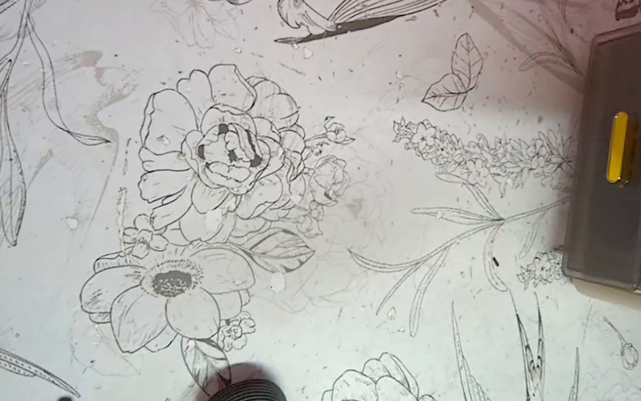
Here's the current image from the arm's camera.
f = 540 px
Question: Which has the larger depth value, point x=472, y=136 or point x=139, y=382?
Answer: point x=472, y=136

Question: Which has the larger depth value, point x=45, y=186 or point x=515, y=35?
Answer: point x=515, y=35

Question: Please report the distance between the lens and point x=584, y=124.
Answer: 44.0 centimetres

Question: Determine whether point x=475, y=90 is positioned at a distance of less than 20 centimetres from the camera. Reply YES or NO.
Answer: NO

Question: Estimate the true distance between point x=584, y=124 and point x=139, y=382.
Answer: 37.6 centimetres

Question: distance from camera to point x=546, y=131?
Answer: 43.9 centimetres

